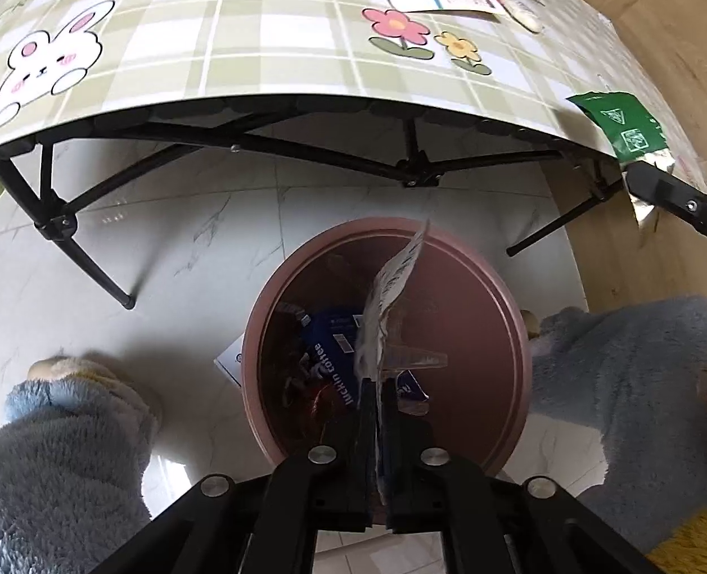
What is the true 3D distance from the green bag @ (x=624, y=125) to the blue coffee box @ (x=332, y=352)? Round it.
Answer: Approx. 0.35 m.
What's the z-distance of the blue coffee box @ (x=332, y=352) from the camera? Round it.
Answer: Approx. 0.38 m.
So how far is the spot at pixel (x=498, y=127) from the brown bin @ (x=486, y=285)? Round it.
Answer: Approx. 0.19 m.
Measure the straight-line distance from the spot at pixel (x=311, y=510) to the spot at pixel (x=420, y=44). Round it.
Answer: Approx. 0.21 m.
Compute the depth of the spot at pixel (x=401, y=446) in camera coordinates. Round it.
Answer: Approx. 0.08 m.
